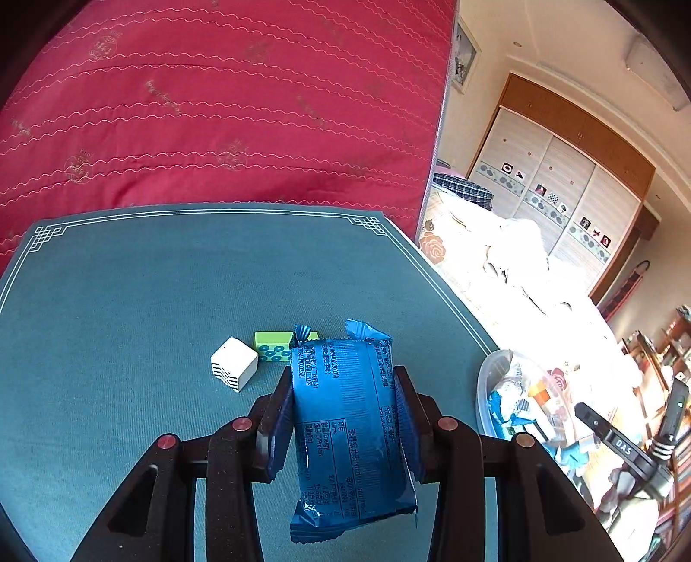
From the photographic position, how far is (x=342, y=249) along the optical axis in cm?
43.9

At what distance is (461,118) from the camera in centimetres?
207.6

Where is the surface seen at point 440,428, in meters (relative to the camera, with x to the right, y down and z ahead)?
(0.030, 0.039, 0.076)

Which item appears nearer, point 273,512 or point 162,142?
point 273,512

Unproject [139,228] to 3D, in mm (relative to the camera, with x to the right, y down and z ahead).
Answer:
(-313, -118, 303)

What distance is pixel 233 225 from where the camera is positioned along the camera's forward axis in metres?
0.385

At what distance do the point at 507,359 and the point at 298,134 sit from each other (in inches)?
22.27

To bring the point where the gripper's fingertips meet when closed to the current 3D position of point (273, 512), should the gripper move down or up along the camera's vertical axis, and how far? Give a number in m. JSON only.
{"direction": "down", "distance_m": 0.118}

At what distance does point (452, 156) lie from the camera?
248.1cm

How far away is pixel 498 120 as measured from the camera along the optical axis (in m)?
2.471

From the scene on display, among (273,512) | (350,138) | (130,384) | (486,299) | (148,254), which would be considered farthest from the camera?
(486,299)

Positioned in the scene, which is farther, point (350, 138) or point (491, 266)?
point (491, 266)

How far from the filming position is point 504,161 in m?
2.667

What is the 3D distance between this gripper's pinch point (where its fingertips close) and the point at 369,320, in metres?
0.211

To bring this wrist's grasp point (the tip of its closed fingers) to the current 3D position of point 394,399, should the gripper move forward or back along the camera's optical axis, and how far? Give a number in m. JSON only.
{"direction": "back", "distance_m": 0.024}

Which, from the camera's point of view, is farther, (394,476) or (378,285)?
(378,285)

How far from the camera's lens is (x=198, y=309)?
0.256m

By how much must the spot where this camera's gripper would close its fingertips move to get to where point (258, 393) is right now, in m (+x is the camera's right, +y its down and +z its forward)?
(-0.078, 0.042, 0.089)

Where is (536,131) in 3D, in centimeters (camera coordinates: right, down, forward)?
(241.8, -223.0, 221.3)

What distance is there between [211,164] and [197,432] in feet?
1.499

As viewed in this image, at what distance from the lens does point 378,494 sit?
8.3 cm

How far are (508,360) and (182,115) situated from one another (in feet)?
2.197

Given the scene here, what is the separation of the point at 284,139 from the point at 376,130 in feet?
0.838

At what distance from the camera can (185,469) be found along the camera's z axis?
6.1cm

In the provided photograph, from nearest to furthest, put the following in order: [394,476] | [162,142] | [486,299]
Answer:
[394,476] → [162,142] → [486,299]

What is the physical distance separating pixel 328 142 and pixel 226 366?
1.743 feet

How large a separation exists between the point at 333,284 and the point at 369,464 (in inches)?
11.46
